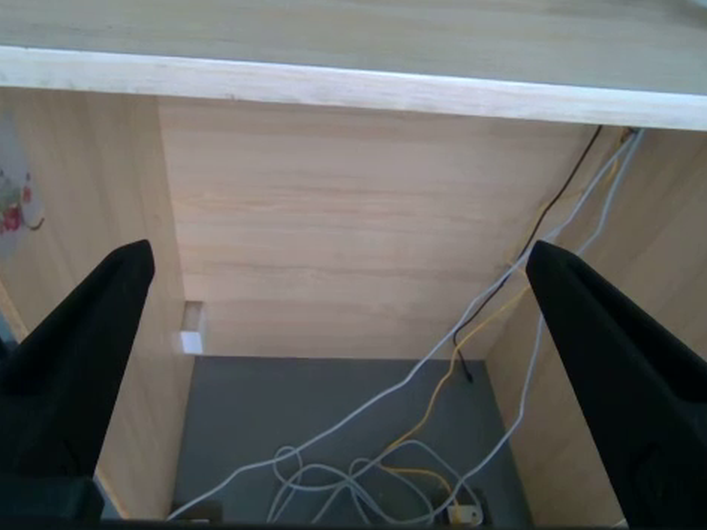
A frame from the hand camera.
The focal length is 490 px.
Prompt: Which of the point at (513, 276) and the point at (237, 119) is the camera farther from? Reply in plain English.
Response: The point at (513, 276) is further away.

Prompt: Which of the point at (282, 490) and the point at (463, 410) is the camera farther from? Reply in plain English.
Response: The point at (463, 410) is further away.

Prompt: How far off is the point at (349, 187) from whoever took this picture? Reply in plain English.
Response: Depth: 810 mm.

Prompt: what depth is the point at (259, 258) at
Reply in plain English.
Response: Estimated at 892 mm.

